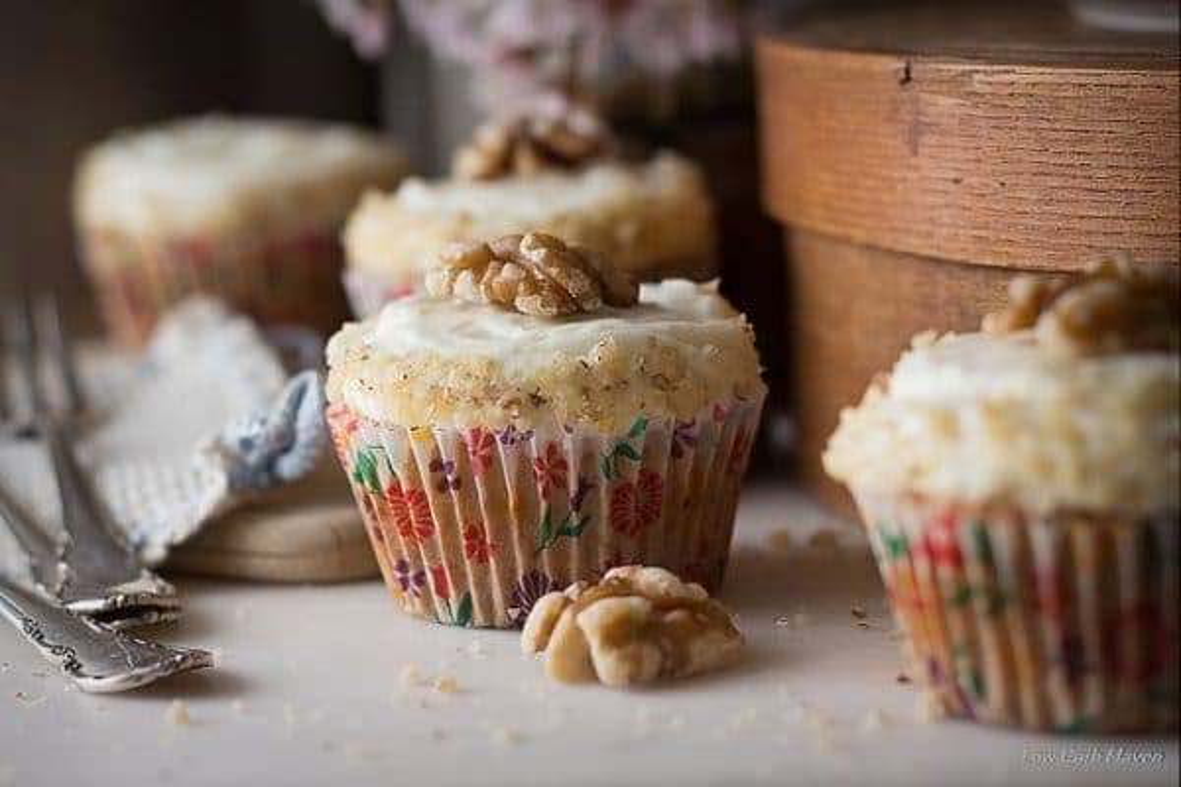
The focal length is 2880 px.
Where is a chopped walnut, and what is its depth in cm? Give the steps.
Position in the image: (630, 630)
Opposite edges: (522, 634), (735, 628)
Span in pixels = √((735 - 522)² + (634 - 628)²) = 213 px
Actual span ≈ 3.2 cm
Depth = focal length × actual span / span in pixels = 2880 × 3.2 / 213 = 43.3 cm
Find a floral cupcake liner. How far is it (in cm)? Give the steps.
Position in the image: (542, 506)
Opposite edges: (365, 518), (739, 483)
Span in pixels = √((739 - 365)² + (518 - 483)²) = 376 px
Actual span ≈ 5.9 cm
Depth = focal length × actual span / span in pixels = 2880 × 5.9 / 376 = 45.2 cm
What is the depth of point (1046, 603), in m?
0.40
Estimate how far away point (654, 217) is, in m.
0.54
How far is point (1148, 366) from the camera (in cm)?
39.0
